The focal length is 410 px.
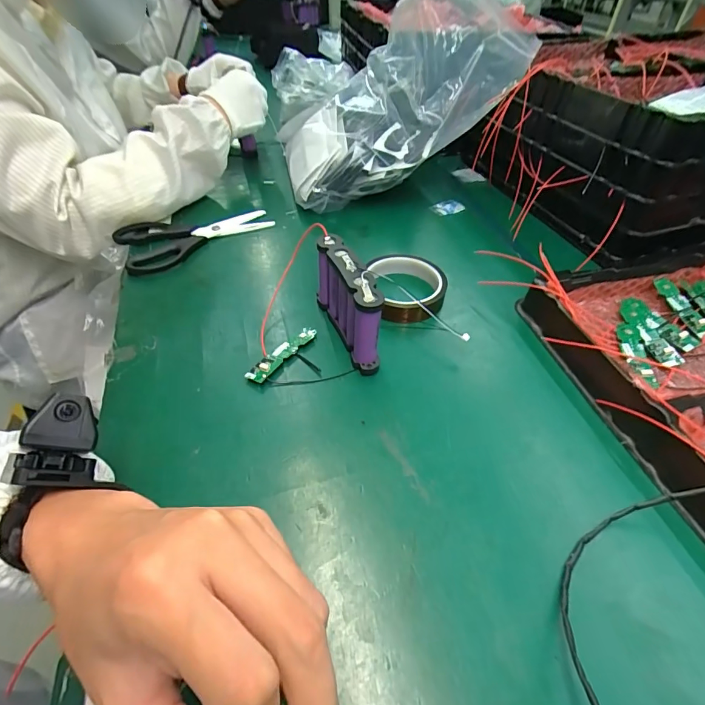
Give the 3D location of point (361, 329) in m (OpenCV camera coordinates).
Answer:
(0.008, -0.019, 0.339)

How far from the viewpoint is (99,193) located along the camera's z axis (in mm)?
501

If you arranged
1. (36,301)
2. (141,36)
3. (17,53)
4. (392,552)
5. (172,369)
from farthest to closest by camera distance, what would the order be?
(141,36)
(36,301)
(17,53)
(172,369)
(392,552)

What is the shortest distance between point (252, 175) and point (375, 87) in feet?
0.78

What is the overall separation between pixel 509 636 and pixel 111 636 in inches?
8.22

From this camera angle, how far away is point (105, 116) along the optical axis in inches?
27.73

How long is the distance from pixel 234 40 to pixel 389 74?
1.24 m

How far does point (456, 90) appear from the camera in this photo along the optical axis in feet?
1.56

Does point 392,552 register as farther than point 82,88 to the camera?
No

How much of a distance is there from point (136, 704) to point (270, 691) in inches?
2.33

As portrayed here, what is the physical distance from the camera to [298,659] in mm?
131

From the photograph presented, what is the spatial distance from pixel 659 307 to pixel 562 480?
252mm

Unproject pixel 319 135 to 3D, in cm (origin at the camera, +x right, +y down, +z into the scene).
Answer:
(-4.6, -30.1, 56.4)

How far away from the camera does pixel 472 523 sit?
0.921ft

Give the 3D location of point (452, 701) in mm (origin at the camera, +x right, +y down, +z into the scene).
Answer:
(53, 184, 215)

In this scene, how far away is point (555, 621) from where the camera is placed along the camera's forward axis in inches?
9.38

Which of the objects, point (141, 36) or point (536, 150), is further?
point (141, 36)

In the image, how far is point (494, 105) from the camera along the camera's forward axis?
1.738 feet

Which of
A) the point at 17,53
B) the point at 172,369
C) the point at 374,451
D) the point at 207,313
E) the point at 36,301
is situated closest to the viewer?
the point at 374,451

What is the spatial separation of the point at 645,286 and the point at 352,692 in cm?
46.5

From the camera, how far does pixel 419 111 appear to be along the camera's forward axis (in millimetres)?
485

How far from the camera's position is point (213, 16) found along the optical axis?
1431 millimetres
